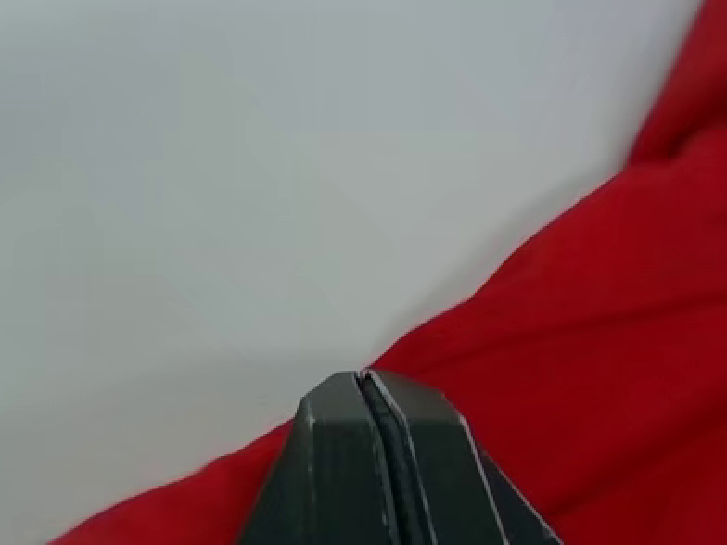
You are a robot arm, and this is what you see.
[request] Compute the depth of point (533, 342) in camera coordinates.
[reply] 10.3 cm
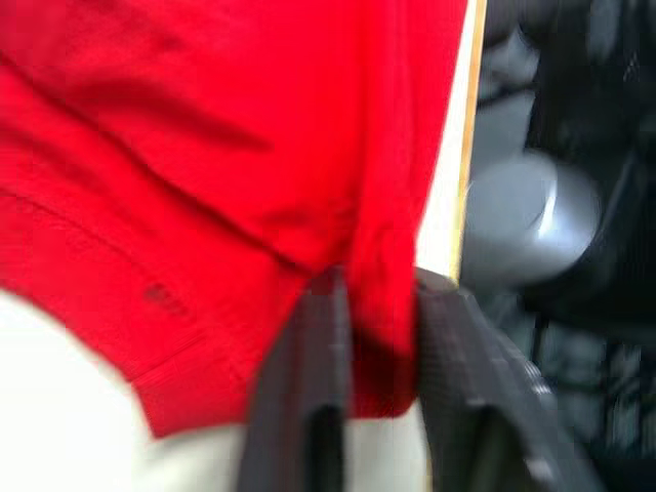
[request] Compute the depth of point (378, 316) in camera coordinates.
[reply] 7.4 cm
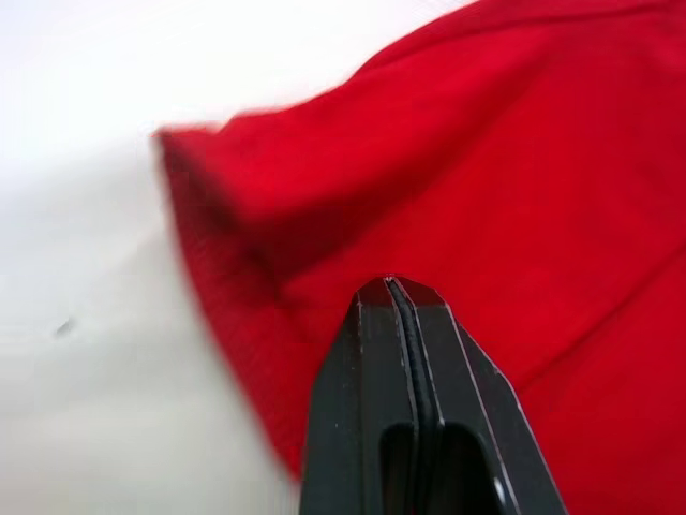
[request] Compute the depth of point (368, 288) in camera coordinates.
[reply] 7.9 cm
